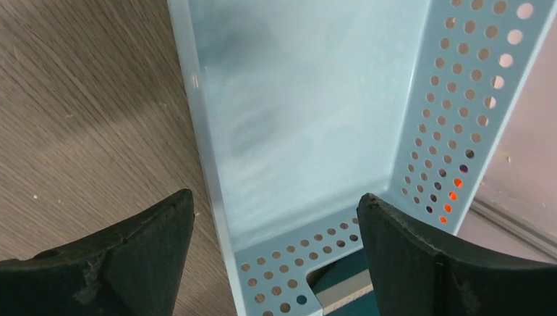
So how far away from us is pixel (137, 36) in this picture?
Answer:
Pixel (137, 36) sits about 6.4 in away.
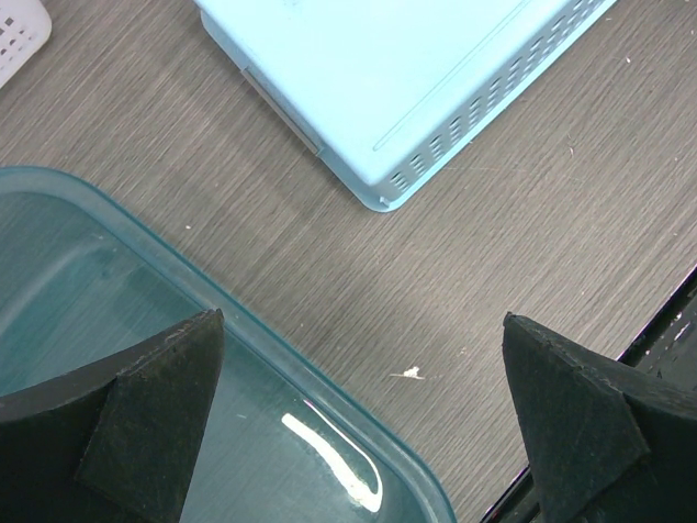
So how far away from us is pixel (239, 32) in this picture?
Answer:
Pixel (239, 32) sits about 10.3 in away.
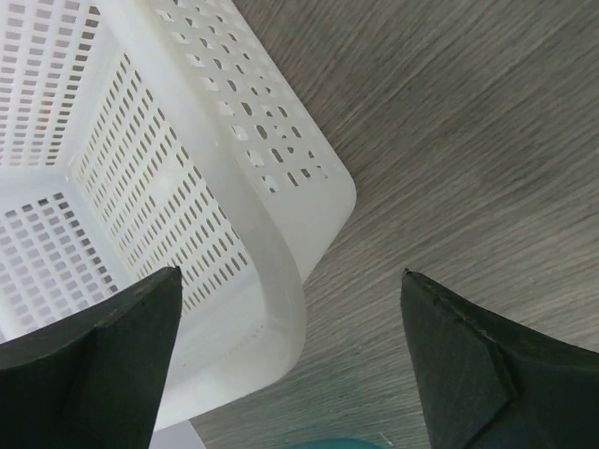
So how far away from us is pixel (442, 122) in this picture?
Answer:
Pixel (442, 122) sits about 7.0 in away.
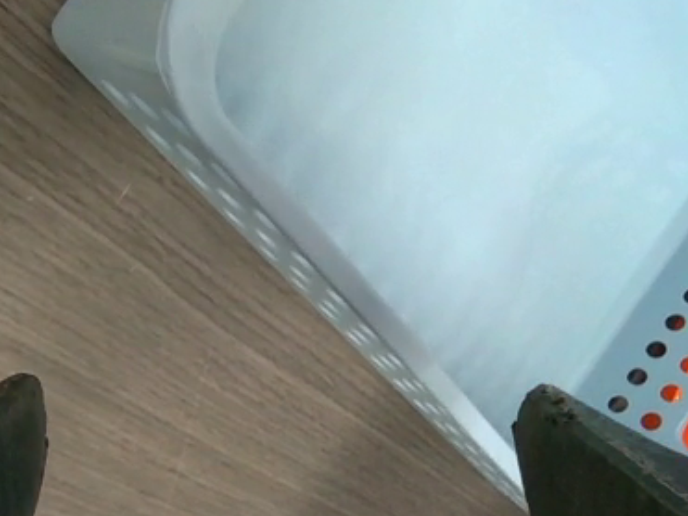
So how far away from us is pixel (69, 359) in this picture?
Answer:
Pixel (69, 359) sits about 8.0 in away.
